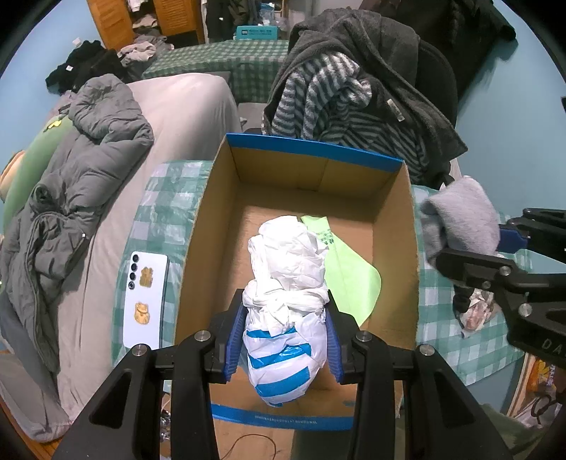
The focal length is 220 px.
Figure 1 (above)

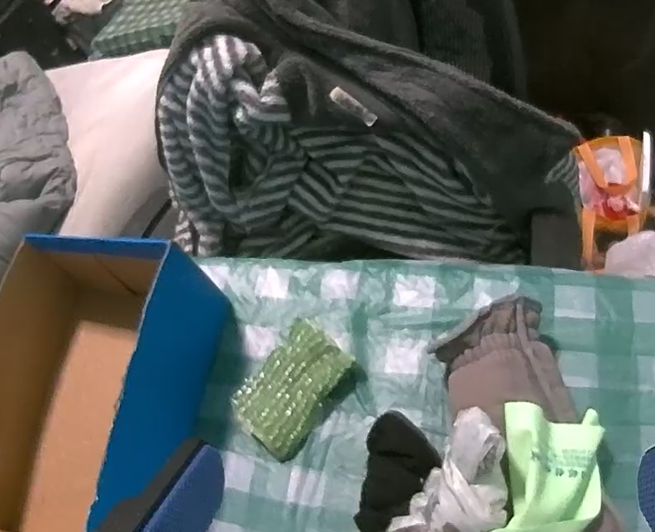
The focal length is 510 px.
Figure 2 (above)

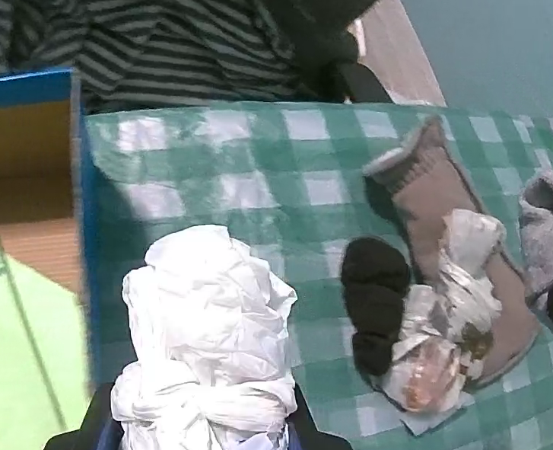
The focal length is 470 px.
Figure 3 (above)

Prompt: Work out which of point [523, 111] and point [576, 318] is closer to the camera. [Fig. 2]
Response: Point [576, 318]

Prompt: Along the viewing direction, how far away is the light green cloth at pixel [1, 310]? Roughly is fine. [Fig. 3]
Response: Approximately 0.27 metres

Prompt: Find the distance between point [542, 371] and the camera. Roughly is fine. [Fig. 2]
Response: Approximately 0.33 metres

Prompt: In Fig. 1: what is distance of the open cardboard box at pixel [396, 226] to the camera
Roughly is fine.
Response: Approximately 0.24 metres

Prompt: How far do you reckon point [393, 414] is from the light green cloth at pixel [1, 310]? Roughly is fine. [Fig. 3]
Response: Approximately 0.29 metres

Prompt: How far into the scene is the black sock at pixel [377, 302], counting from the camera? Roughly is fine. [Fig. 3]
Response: Approximately 0.31 metres

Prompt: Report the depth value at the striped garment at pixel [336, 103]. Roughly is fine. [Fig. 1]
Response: Approximately 0.38 metres

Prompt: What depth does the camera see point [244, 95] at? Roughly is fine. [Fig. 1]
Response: Approximately 1.29 metres

